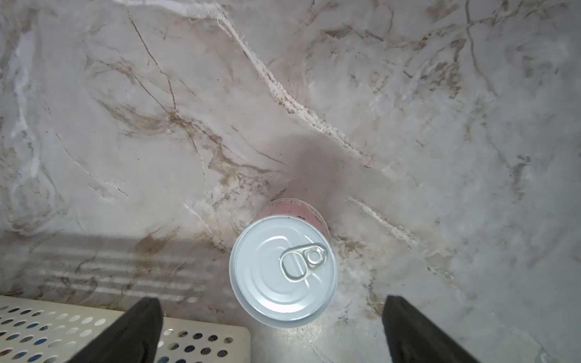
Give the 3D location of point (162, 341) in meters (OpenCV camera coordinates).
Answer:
(-0.114, 0.132, 0.205)

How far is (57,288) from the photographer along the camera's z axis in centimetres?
25.0

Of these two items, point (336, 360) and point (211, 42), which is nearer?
point (211, 42)

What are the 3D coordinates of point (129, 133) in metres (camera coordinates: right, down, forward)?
(-0.162, -0.045, 0.225)

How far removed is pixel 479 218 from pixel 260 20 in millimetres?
245

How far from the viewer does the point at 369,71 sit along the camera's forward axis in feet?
0.669

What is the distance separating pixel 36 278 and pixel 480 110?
0.471m

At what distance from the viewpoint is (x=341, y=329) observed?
229 millimetres

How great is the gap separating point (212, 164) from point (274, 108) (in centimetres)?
7.7

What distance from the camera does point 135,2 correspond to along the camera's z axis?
0.212m

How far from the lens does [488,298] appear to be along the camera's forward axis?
21.7 cm

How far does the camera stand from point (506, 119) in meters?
0.201

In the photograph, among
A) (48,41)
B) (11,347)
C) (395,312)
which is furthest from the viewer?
(48,41)

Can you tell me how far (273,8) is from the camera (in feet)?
0.669

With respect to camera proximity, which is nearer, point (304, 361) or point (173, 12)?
point (173, 12)

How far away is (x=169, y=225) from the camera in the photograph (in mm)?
231

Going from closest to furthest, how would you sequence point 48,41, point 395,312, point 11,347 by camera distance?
point 395,312 < point 11,347 < point 48,41

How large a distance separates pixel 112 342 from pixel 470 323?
0.873ft

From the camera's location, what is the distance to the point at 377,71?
203 mm

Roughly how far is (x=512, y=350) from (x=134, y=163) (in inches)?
14.83

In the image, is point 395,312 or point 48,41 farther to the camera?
point 48,41

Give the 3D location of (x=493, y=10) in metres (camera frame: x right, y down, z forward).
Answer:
(0.157, -0.125, 0.194)

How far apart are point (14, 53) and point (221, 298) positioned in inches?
12.77
